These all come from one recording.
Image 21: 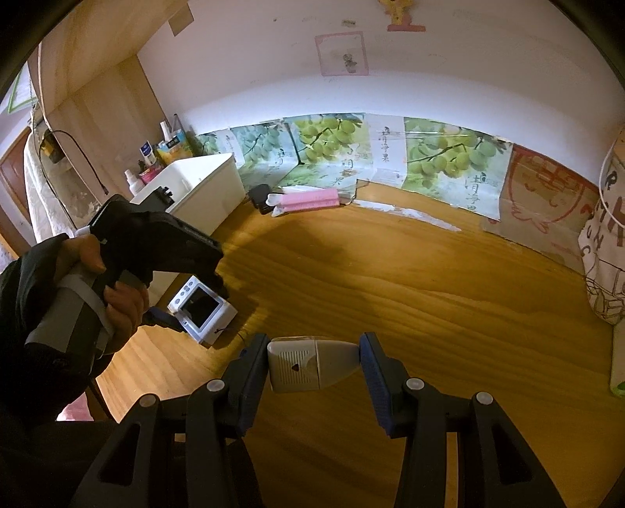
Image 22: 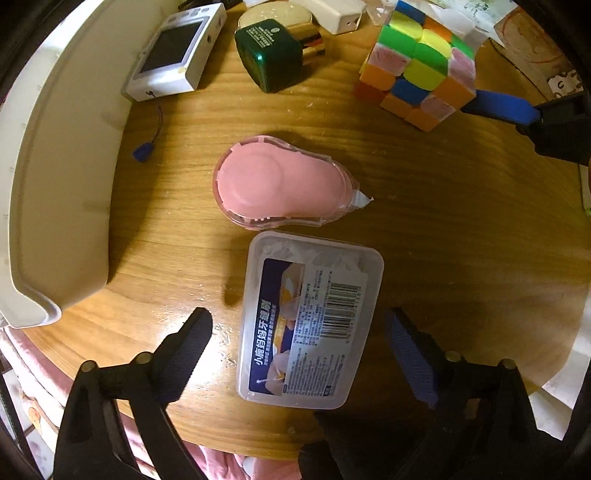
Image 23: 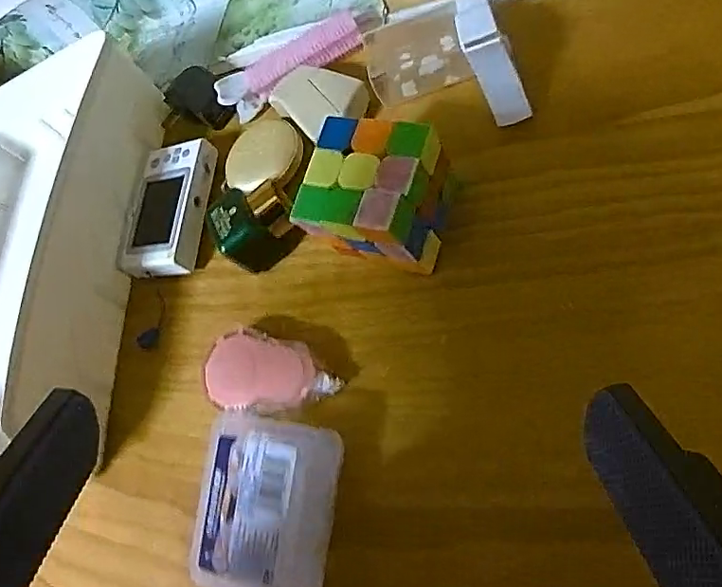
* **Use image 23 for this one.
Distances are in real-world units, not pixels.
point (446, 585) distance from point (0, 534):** 21.1 centimeters
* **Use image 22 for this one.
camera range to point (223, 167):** 10.8 centimeters
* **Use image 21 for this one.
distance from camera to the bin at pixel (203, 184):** 30.8 centimeters
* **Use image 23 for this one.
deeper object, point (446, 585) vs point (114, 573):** point (114, 573)
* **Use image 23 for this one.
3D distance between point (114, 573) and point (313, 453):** 17.8 centimeters
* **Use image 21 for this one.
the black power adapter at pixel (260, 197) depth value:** 35.3 centimeters
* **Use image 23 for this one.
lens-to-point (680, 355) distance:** 22.4 centimeters
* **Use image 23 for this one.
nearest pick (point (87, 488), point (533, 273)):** point (533, 273)
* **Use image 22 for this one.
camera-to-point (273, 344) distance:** 9.6 centimeters
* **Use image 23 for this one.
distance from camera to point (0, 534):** 6.9 centimeters
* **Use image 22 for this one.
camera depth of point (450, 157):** 12.3 centimeters
